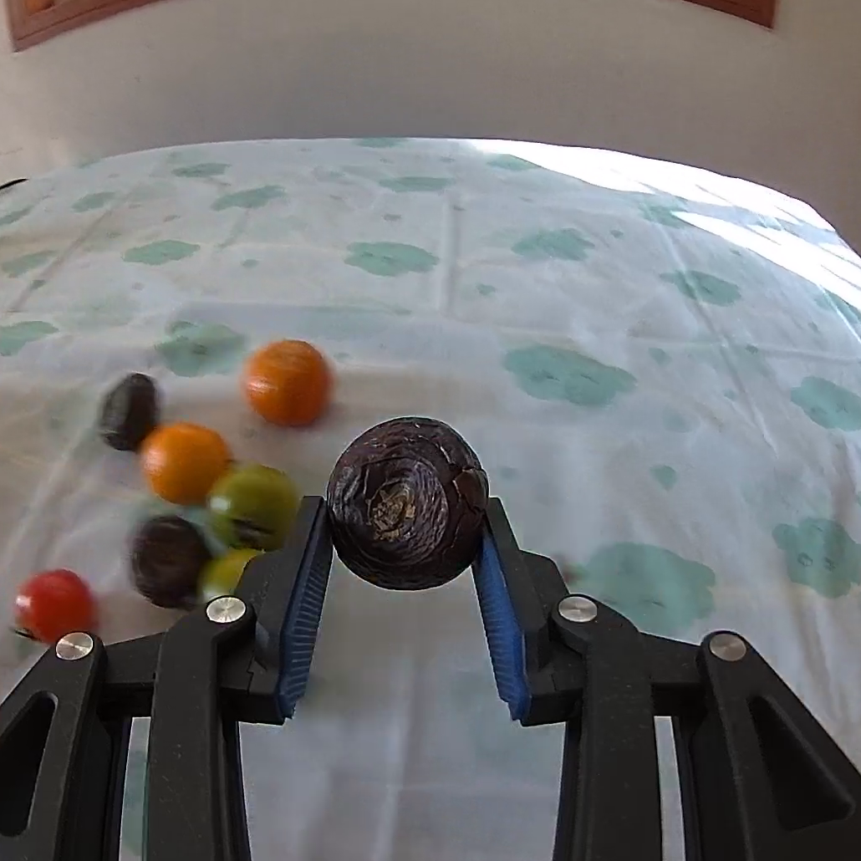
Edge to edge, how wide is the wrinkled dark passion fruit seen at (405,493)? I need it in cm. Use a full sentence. The width of the wrinkled dark passion fruit seen at (405,493) is 3.5 cm.
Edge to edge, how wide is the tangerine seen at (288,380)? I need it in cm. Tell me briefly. The width of the tangerine seen at (288,380) is 4.1 cm.
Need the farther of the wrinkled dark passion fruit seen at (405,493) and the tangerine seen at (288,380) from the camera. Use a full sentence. As for the wrinkled dark passion fruit seen at (405,493) and the tangerine seen at (288,380), the farther away is the tangerine.
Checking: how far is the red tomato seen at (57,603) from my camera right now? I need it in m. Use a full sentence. In camera coordinates, the red tomato seen at (57,603) has a depth of 0.148 m.
